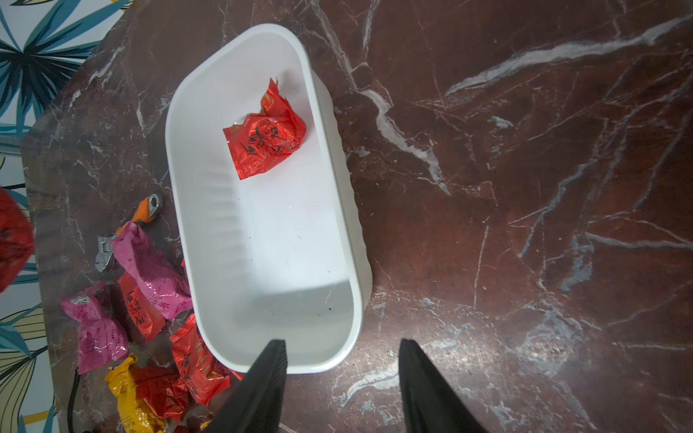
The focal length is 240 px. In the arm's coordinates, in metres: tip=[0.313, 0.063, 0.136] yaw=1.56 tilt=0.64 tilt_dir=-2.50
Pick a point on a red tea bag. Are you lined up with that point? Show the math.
Red tea bag: pixel (270, 134)
Where the gripper would land, going straight down: (401, 281)
Error right in the picture ≈ -0.111 m
Error up in the picture ≈ 0.122 m
Picture right, in the arm's axes = (cos(yaw), sin(yaw)) = (cos(1.56), sin(1.56)) = (0.011, 1.000)
Picture up, in the arm's axes = (-sin(yaw), cos(yaw)) = (-1.000, 0.011)
Move = error right · picture right + error up · picture up = -0.111 · (0.011, 1.000) + 0.122 · (-1.000, 0.011) = (-0.123, -0.110) m
Goal = tip + move = (0.313, 0.063) + (-0.123, -0.110) = (0.190, -0.047) m
Distance to move = √((-0.123)² + (-0.110)²) = 0.165 m
Lined up (within 0.02 m)? 0.165 ≥ 0.02, so no
